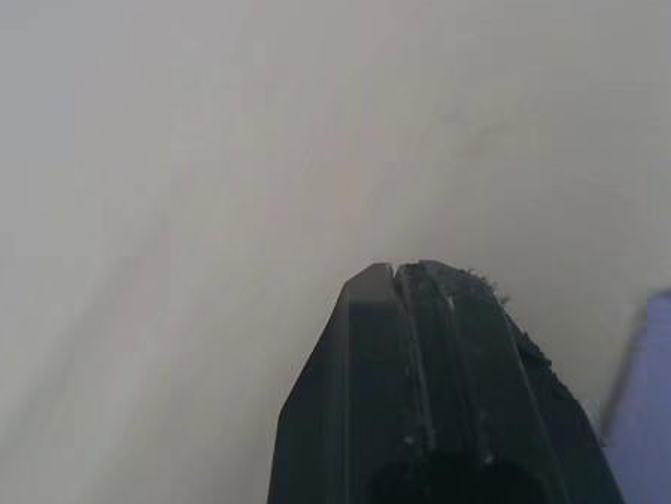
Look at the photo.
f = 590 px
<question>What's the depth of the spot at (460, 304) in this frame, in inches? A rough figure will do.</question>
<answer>It's 3in away.</answer>
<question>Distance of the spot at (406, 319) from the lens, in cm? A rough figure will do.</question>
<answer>Approximately 7cm.</answer>
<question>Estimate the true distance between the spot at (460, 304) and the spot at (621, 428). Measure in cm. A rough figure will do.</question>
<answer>My estimate is 4cm.</answer>
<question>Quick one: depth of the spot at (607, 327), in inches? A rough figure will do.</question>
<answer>Maybe 4in.</answer>
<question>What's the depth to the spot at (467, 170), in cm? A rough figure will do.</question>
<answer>About 13cm from the camera.</answer>
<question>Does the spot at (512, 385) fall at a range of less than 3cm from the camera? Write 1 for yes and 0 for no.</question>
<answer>0</answer>
